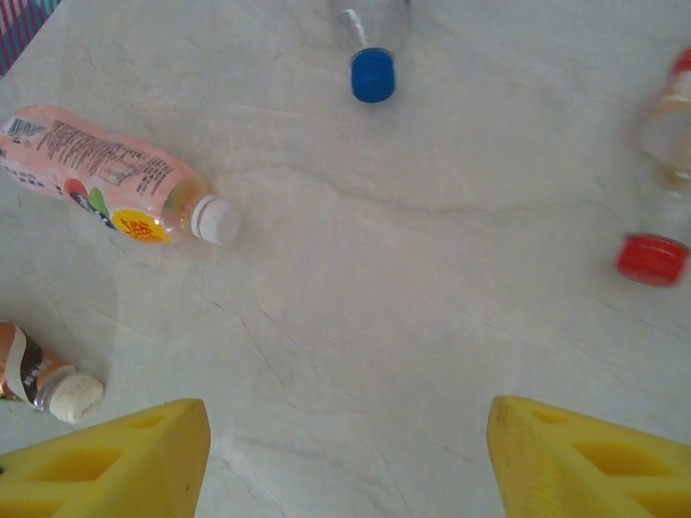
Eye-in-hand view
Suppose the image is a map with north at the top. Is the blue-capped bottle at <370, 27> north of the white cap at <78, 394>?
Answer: yes
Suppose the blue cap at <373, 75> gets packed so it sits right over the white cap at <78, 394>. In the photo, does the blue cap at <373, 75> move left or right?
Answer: left
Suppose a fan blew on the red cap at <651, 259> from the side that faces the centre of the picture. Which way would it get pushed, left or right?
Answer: right
